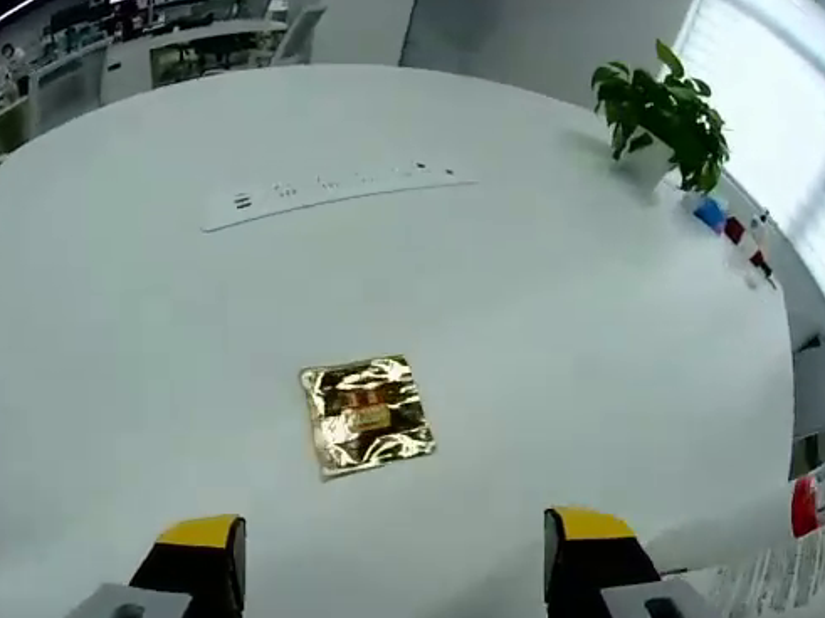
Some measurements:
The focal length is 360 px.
Q1. Estimate the distance between the camera and the gold wrapper. No need to be exact. Tell me briefly.
A1. Roughly 19 cm.

Q2. Check whether the gold wrapper measures more than 14 cm from side to side.
A2. no

Q3. Depth of the potted plant from the viewer? No need to be exact. Tell me briefly.
A3. About 47 cm.

Q4. Can you estimate how far the potted plant at pixel (641, 104) is from the gold wrapper at pixel (368, 415)? No need to be exact. Tell me briefly.
A4. Just about 83 cm.

